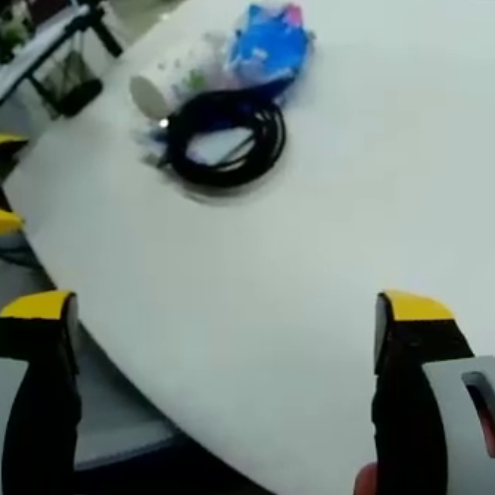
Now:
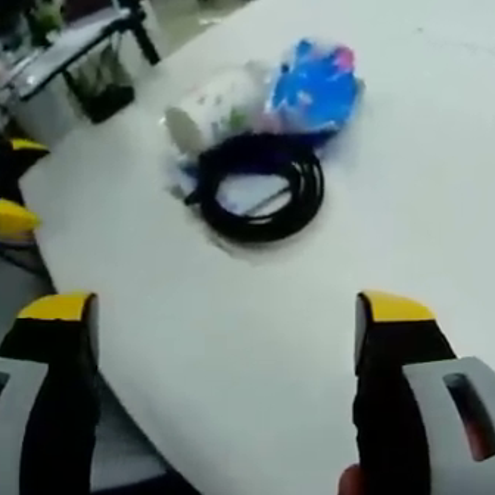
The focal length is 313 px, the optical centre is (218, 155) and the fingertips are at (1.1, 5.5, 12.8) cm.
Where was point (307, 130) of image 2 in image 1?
[263, 80]
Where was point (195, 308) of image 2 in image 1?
[176, 262]
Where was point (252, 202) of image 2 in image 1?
[220, 154]
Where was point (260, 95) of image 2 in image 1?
[217, 59]
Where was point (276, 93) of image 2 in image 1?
[232, 55]
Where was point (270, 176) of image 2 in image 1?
[235, 128]
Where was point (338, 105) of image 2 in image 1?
[291, 56]
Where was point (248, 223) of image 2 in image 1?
[216, 171]
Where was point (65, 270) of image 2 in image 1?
[54, 261]
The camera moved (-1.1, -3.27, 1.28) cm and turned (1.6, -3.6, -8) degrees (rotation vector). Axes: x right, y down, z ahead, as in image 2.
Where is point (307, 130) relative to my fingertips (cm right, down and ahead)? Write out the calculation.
Match in image 1: (263, 80)
Lens distortion: small
With the camera's turn undone = (263, 80) rotated by (-1.6, 3.6, 8) degrees = (292, 97)
Parallax in y = 97 - 130 = -33 px
Pixels from centre = 97 - 155 = -58 px
Depth = (focal length * move down - pixels from centre * move ahead) / parallax = (313 * (-3.27) - (-58) * 1.28) / (-33) = (-1023.51 - (-74.24)) / (-33) = -949.27 / (-33) = 28.8 cm
Right of the camera ≈ 8.3 cm
Down from the camera ≈ -2.4 cm
Offset = (right, down, depth) - fingertips = (8.3, -2.4, 28.8) - (1.1, 5.5, 12.8) = (7.2, -7.9, 16.0) cm
If I closed now, would that point be between the fingertips? no
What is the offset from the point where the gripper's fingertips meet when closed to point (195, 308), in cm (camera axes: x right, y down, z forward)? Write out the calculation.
Match in image 1: (176, 262)
Lens distortion: too large to triangulate
Estimated depth ≈ 22.3 cm
Right of the camera ≈ -1.9 cm
Down from the camera ≈ 12.0 cm
Offset = (right, down, depth) - fingertips = (-1.9, 12.0, 22.3) - (1.1, 5.5, 12.8) = (-3.0, 6.5, 9.5) cm
If I closed now, would that point be between the fingertips? no
